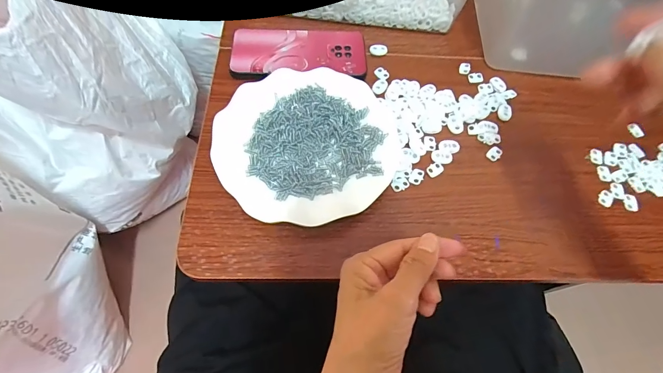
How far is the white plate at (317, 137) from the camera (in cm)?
35.3
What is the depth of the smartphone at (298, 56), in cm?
41.9
